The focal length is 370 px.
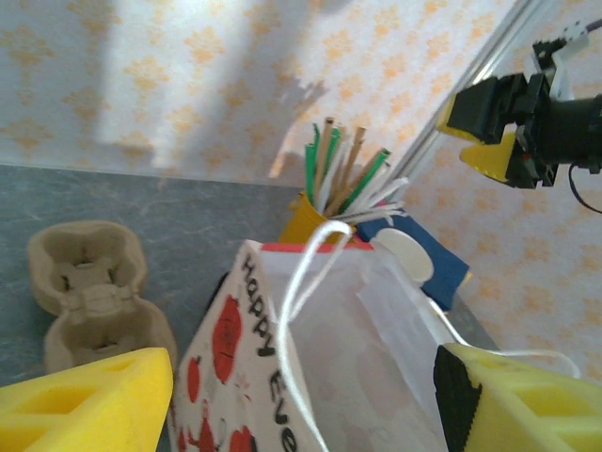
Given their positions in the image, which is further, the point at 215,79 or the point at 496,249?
the point at 496,249

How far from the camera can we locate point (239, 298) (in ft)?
0.792

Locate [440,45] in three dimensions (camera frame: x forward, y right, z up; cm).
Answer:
(71.0, 27.9, 35.0)

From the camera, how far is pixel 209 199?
65.0 cm

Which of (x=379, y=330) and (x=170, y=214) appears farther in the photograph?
(x=170, y=214)

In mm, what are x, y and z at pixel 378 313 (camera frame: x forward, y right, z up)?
(294, 65, -69)

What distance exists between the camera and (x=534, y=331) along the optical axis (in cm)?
70.2

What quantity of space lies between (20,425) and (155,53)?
0.558 meters

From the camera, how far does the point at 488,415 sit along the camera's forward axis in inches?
2.63

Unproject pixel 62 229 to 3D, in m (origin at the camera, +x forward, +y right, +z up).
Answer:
(0.400, -0.255, -0.003)

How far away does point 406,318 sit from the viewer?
0.274 metres

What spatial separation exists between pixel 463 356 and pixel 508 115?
0.319m

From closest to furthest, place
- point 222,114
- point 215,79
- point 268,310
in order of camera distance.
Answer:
point 268,310 < point 215,79 < point 222,114

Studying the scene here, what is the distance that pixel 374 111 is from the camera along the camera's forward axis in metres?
0.773

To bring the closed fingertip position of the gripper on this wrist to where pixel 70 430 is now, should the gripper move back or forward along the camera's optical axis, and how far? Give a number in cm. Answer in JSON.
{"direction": "back", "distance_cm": 3.6}

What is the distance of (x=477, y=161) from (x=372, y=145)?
0.446 m

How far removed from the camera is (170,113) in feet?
1.944

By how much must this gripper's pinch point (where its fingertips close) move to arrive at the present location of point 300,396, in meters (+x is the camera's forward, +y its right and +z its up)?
(0.079, 0.001, -0.045)

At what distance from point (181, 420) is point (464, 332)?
557mm

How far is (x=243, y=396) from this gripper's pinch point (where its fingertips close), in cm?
14.6

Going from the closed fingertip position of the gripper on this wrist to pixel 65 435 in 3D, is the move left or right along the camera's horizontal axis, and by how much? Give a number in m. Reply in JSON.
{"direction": "left", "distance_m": 0.037}

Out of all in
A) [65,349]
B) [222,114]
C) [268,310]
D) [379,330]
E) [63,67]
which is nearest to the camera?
[268,310]

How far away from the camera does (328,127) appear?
0.551m

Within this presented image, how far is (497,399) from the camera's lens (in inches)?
2.52

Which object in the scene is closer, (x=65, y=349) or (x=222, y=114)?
(x=65, y=349)

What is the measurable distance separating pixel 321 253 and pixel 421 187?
723 mm

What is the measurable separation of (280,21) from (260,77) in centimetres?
9.2
